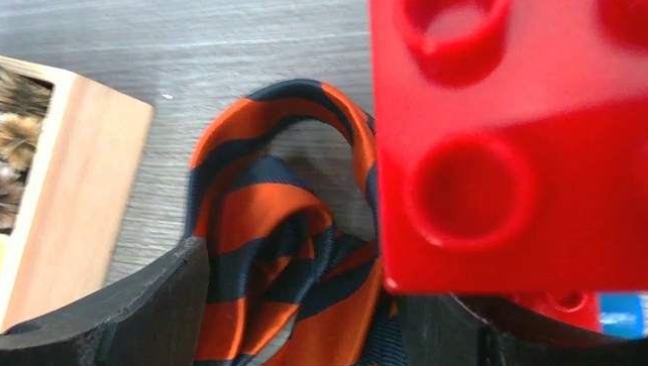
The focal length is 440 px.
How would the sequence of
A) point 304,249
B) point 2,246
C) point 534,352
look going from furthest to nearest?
point 2,246 → point 304,249 → point 534,352

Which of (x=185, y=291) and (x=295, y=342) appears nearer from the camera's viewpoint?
(x=185, y=291)

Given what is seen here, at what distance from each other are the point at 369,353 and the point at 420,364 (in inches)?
1.30

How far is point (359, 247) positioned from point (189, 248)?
7.2 centimetres

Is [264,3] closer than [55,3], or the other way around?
[264,3]

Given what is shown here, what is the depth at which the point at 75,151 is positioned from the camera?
0.637 ft

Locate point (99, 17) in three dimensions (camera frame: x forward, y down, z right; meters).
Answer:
(0.259, -0.100, -0.135)

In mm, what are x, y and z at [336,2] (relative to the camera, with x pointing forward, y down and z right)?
(205, -84, 6)

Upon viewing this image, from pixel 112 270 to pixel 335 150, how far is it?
138 mm

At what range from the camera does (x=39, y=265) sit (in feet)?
0.63

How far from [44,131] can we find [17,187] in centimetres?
2.7

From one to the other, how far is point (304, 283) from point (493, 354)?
11.4 centimetres

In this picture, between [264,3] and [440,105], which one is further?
[264,3]

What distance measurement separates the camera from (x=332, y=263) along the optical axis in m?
0.18

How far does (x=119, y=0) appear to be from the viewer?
255 millimetres

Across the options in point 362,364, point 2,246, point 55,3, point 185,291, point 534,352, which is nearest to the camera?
point 534,352

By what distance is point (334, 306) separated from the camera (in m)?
0.16

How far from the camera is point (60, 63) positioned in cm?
26.6

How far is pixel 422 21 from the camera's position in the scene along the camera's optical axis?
0.07 m

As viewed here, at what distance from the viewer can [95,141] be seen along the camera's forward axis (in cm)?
20.3

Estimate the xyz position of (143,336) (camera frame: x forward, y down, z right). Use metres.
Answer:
(0.089, 0.032, -0.038)

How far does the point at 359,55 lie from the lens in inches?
7.75

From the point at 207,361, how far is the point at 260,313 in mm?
30
